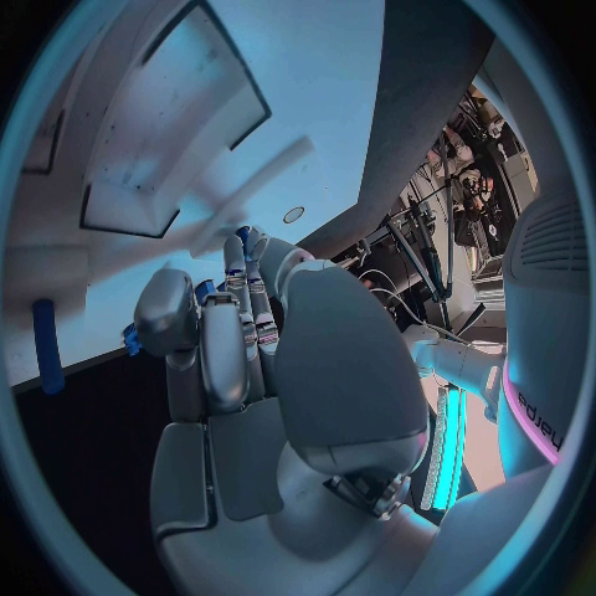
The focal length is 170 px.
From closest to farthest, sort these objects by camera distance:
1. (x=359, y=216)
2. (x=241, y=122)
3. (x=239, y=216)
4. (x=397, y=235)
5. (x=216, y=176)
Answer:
(x=241, y=122) < (x=216, y=176) < (x=239, y=216) < (x=359, y=216) < (x=397, y=235)

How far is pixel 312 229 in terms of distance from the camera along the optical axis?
23.5 centimetres

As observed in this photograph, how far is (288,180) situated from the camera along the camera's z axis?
0.355 feet

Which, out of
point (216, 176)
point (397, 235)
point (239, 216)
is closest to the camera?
point (216, 176)

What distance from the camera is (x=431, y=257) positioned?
548 mm

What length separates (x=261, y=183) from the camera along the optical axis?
97 mm

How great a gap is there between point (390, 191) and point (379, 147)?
0.587 ft

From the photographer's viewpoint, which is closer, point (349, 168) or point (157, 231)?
point (157, 231)

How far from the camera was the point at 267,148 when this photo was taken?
0.08m

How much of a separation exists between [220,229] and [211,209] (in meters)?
0.02

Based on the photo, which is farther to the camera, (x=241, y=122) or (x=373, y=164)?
(x=373, y=164)

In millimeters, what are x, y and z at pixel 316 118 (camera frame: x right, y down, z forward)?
(13, -81, 74)

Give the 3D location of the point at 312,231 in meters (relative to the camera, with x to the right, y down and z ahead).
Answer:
(0.028, -0.080, 0.245)

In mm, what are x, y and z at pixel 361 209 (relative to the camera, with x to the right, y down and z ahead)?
(127, -132, 281)

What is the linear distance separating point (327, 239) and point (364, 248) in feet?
3.32

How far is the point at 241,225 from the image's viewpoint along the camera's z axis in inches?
4.98

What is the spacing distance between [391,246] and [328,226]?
1.31 metres

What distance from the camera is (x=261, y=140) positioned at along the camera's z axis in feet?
0.24

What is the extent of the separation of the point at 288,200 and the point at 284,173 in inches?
1.32

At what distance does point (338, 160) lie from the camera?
0.12 m

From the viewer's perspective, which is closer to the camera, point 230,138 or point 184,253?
point 230,138

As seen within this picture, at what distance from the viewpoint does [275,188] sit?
0.11 metres

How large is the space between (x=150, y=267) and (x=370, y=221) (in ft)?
1.55
